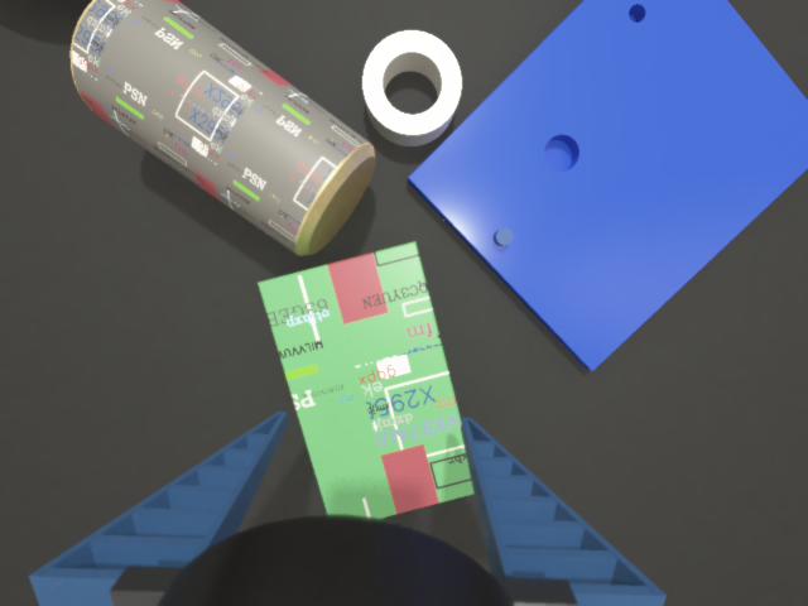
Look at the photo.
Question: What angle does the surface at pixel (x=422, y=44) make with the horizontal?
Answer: approximately 0°

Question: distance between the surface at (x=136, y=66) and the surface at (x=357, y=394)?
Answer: approximately 169 mm

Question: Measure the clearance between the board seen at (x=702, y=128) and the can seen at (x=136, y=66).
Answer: approximately 21 mm

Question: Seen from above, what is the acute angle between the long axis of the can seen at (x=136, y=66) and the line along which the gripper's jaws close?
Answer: approximately 33°

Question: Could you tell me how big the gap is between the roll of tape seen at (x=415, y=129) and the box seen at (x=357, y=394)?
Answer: approximately 58 mm

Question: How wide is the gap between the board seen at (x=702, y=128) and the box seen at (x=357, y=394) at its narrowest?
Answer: approximately 25 mm

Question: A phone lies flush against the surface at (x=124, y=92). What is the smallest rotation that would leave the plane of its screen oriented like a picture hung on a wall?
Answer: approximately 61°

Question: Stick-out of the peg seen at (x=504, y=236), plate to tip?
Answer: approximately 7 mm

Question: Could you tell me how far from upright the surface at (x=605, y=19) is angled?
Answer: approximately 90°

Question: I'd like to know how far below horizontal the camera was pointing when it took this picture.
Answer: approximately 84°

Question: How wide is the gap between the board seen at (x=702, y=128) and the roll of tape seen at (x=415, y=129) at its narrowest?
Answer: approximately 5 mm

